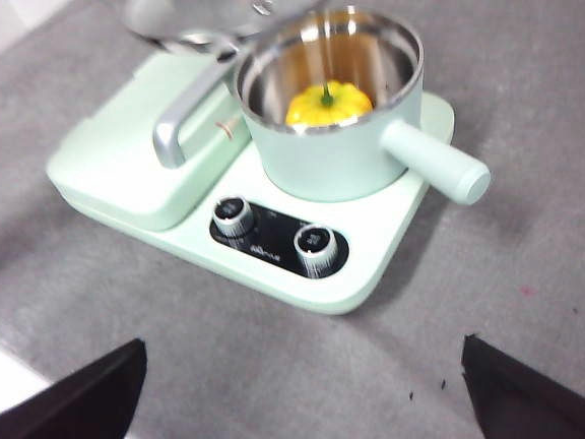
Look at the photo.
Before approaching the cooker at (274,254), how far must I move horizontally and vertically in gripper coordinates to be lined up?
In the tool frame, pointing the fingers straight at the cooker at (274,254) calls for a shift of 0.9 in left and 2.9 in down.

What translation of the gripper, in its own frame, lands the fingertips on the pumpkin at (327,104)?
0.8 in right, 1.6 in up and 12.2 in forward in the hand's frame.

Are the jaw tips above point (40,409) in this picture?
Yes.

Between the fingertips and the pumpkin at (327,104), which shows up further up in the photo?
The pumpkin at (327,104) is further up in the photo.

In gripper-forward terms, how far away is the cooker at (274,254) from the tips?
9.7 in more.

